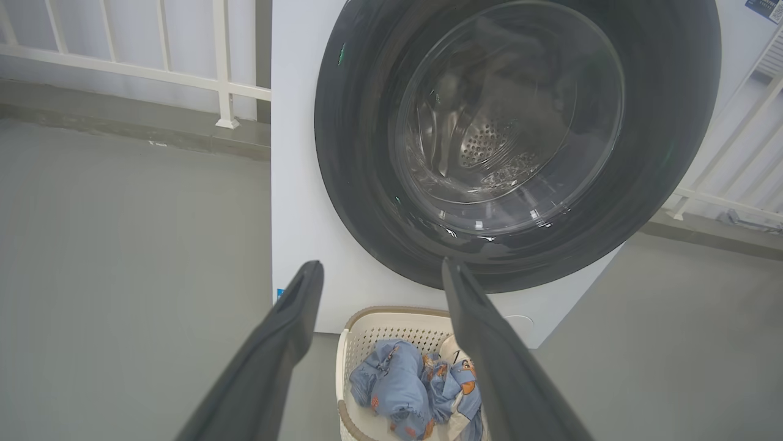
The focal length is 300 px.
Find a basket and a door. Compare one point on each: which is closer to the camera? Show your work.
Basket: pixel (374, 322), depth ≈ 52.5 cm
Door: pixel (360, 184), depth ≈ 39.0 cm
Compare the depths: 39.0 < 52.5
Answer: door
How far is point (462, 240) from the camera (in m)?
0.458
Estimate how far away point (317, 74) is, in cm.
33.6
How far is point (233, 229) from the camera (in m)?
0.777
